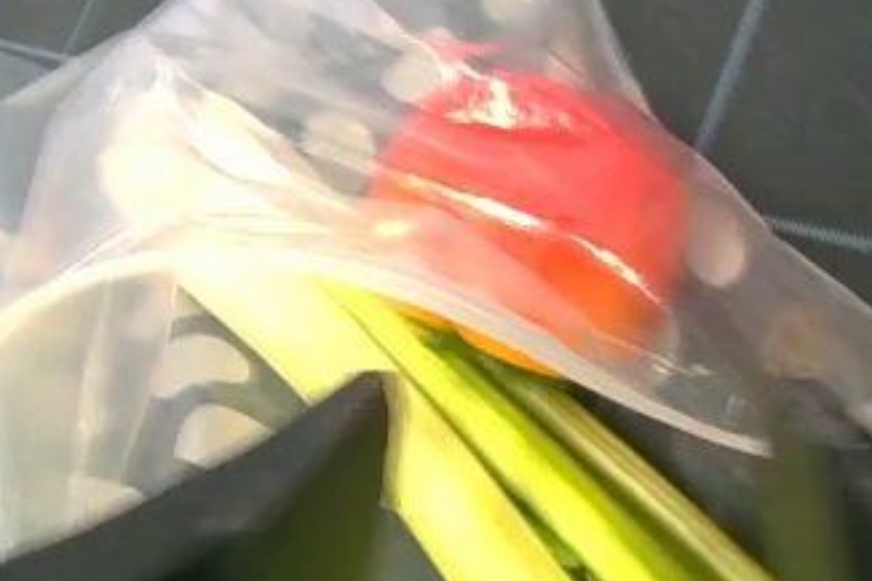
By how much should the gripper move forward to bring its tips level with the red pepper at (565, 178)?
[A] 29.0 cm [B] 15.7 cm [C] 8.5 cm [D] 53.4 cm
C
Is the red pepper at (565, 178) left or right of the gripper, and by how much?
Left: 0.4 cm
